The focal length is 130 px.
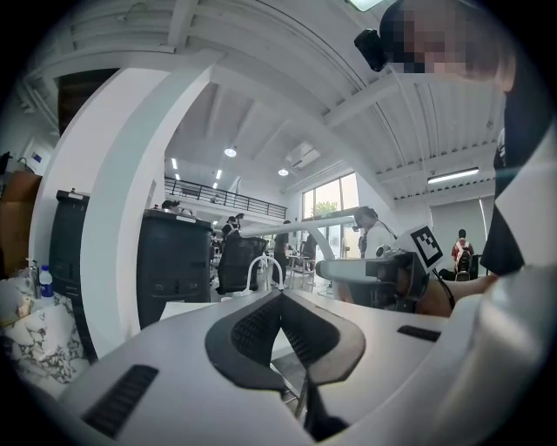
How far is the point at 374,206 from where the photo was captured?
12.719ft

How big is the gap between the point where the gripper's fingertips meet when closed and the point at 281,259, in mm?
2919

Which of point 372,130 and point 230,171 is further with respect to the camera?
point 230,171

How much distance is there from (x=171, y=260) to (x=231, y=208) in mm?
5505

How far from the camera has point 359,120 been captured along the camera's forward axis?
4.464ft

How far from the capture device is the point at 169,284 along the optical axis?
649mm

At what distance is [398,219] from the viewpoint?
3.216 metres

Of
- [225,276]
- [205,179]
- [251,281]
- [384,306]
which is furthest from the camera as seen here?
[205,179]

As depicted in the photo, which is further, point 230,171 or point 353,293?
point 230,171

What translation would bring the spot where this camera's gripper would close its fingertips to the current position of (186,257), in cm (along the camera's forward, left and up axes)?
(66.4, 63.6, -18.3)

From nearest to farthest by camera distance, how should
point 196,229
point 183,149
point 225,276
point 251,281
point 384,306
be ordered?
point 384,306
point 196,229
point 225,276
point 251,281
point 183,149

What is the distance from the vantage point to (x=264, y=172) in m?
6.751

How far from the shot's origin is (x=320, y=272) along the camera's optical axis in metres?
0.174

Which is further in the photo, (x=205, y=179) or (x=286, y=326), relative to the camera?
(x=205, y=179)

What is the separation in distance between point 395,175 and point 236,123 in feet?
18.169

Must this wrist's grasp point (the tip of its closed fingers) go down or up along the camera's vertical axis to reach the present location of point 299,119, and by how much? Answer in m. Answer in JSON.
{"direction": "up", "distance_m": 1.295}

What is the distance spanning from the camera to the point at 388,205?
3.176 metres

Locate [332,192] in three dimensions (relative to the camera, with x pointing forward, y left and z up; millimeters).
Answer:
(5602, -2428, 1345)

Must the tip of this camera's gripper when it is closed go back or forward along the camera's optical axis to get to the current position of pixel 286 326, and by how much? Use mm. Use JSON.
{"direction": "back", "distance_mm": 22}

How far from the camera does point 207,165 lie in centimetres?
549.9

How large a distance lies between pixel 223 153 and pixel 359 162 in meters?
5.922

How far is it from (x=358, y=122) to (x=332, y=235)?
15.078 ft

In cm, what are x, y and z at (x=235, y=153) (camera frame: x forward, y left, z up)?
(525.0, 191.7, 304.4)

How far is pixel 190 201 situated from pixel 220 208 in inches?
52.78

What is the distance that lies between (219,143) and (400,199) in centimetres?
741.8

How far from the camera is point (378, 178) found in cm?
241.1

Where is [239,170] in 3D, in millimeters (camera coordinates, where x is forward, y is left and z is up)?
(6212, 1971, 2644)
